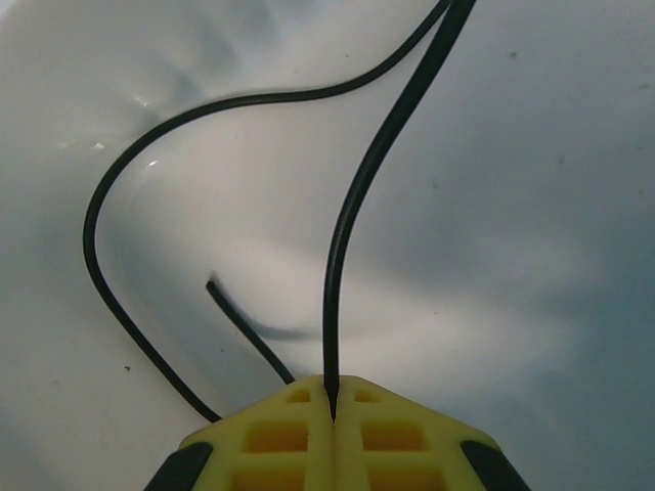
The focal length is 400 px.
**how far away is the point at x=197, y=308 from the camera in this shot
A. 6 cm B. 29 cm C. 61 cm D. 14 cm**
D

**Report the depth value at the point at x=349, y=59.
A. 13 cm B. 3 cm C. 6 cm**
A

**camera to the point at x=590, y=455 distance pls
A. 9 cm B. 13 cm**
B

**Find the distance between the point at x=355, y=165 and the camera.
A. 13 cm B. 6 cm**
A

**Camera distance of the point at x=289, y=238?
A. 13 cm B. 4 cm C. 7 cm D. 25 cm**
A

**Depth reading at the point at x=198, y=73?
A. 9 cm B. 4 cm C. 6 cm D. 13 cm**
D

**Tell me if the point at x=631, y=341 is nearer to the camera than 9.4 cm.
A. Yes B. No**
B

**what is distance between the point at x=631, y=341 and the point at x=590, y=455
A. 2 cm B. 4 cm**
B

